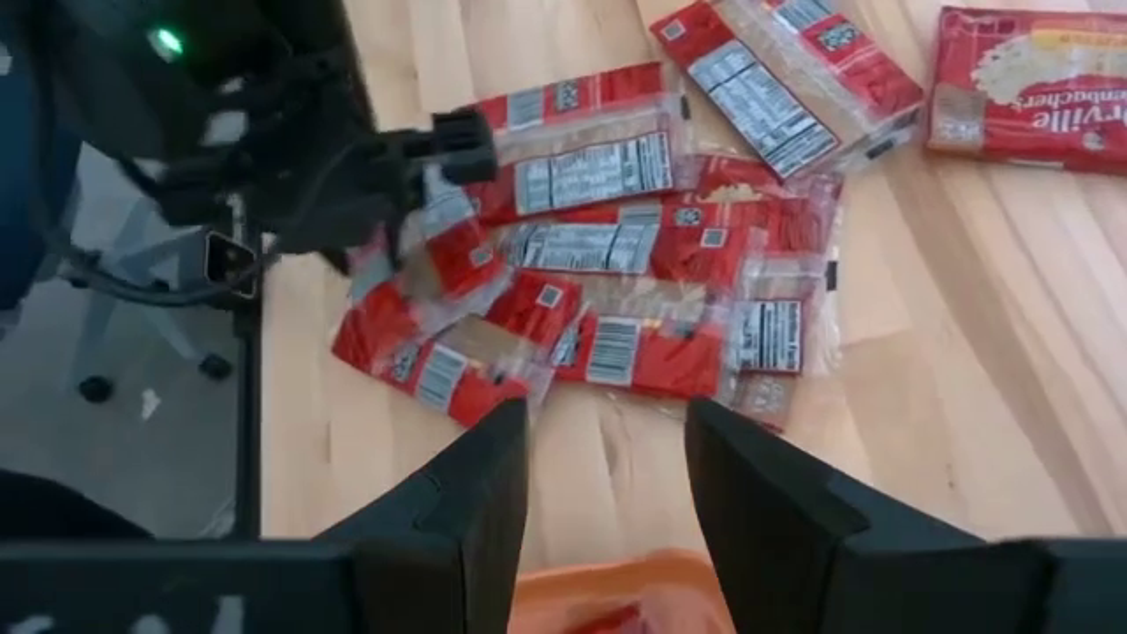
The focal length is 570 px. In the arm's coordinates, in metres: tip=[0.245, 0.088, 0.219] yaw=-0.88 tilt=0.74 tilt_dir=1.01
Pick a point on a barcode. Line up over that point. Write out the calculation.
Barcode: pixel (620, 331)
Going straight down, the gripper lands at: (693, 487)
Error right in the image ≈ -0.035 m
Error up in the image ≈ 0.089 m
Image right, in the arm's axes = (cos(yaw), sin(yaw)) = (cos(-0.88), sin(-0.88)) = (0.637, -0.771)
Image up, in the arm's axes = (-sin(yaw), cos(yaw)) = (0.771, 0.637)
Move = error right · image right + error up · image up = -0.035 · (0.637, -0.771) + 0.089 · (0.771, 0.637) = (0.046, 0.084) m
New position = tip + move = (0.245, 0.088) + (0.046, 0.084) = (0.291, 0.172) m
Distance to move = √(0.046² + 0.084²) = 0.096 m
Lined up before the move (within 0.02 m)? 0.096 ≥ 0.02, so no
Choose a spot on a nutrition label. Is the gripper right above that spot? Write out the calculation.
Nutrition label: pixel (611, 169)
Going straight down, the gripper lands at: (693, 487)
Error right in the image ≈ -0.038 m
Error up in the image ≈ 0.202 m
Image right, in the arm's axes = (cos(yaw), sin(yaw)) = (cos(-0.88), sin(-0.88)) = (0.637, -0.771)
Image up, in the arm's axes = (-sin(yaw), cos(yaw)) = (0.771, 0.637)
Move = error right · image right + error up · image up = -0.038 · (0.637, -0.771) + 0.202 · (0.771, 0.637) = (0.132, 0.158) m
New position = tip + move = (0.245, 0.088) + (0.132, 0.158) = (0.377, 0.246) m
Distance to move = √(0.132² + 0.158²) = 0.206 m
Lined up (within 0.02 m)? 0.206 ≥ 0.02, so no
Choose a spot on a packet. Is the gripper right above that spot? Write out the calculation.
Packet: pixel (1027, 106)
Going straight down, the gripper lands at: (693, 487)
Error right in the image ≈ 0.206 m
Error up in the image ≈ 0.208 m
Image right, in the arm's axes = (cos(yaw), sin(yaw)) = (cos(-0.88), sin(-0.88)) = (0.637, -0.771)
Image up, in the arm's axes = (-sin(yaw), cos(yaw)) = (0.771, 0.637)
Move = error right · image right + error up · image up = 0.206 · (0.637, -0.771) + 0.208 · (0.771, 0.637) = (0.292, -0.026) m
New position = tip + move = (0.245, 0.088) + (0.292, -0.026) = (0.537, 0.062) m
Distance to move = √(0.292² + (-0.026)²) = 0.293 m
Lined up (within 0.02 m)? 0.293 ≥ 0.02, so no
